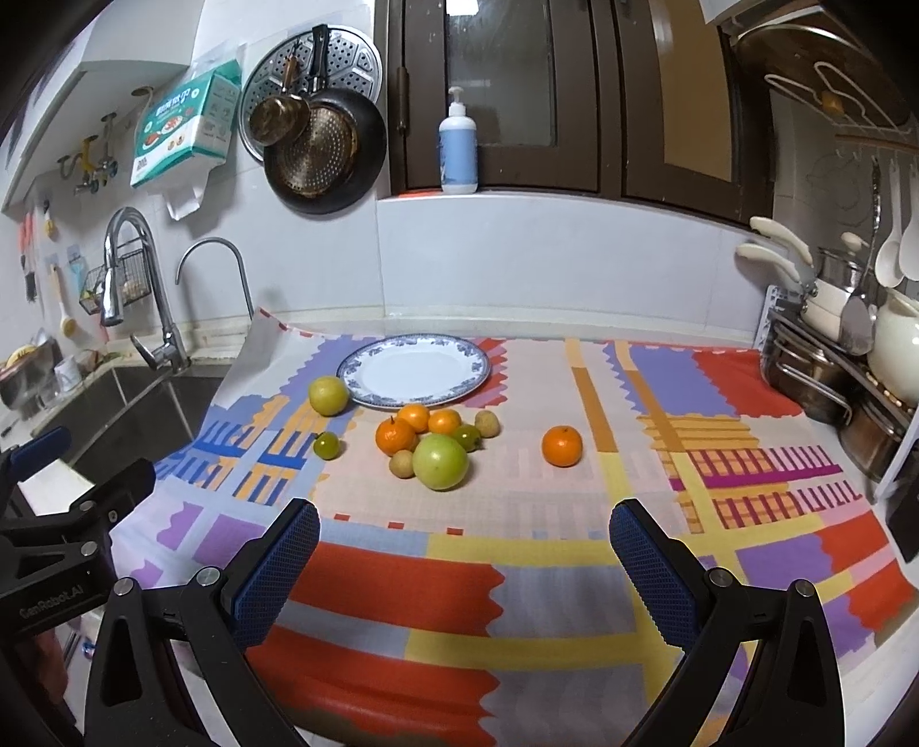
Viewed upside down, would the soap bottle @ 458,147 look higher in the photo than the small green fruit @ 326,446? no
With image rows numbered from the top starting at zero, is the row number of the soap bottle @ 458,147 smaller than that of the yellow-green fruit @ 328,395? yes
